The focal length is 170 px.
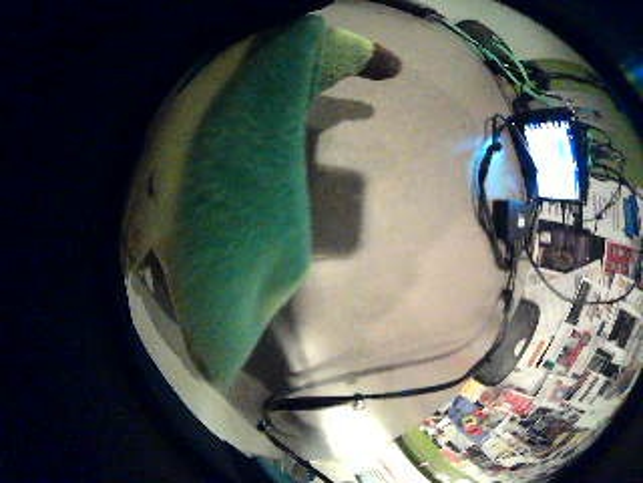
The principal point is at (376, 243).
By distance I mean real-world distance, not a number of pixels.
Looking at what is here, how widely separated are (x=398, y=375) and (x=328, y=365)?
61 mm

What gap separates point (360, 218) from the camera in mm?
75

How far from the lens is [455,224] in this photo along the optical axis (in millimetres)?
101

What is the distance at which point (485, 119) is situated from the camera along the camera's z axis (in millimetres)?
107

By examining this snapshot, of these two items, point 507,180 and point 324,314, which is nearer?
point 324,314

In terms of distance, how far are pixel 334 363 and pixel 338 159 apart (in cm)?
11.1

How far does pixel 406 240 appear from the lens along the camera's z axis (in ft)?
0.28

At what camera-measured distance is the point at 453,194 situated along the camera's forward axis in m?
0.10

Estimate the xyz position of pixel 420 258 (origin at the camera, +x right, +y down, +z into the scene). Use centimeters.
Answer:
(2.5, 0.9, 9.2)

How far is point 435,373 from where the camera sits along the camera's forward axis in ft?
0.41

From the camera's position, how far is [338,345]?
3.16 inches

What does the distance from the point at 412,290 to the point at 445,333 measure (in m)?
0.06

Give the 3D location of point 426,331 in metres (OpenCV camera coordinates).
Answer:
(0.036, 0.064, 0.106)

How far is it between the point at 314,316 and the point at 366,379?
6.7 cm

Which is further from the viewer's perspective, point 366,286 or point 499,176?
point 499,176

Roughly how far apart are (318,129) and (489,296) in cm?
19.8

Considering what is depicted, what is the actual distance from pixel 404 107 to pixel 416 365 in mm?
186

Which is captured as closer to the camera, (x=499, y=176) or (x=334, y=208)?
(x=334, y=208)

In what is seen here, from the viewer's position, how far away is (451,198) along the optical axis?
96 millimetres

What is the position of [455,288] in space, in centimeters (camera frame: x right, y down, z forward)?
(5.8, 3.4, 11.1)

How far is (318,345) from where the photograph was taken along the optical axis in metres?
0.08
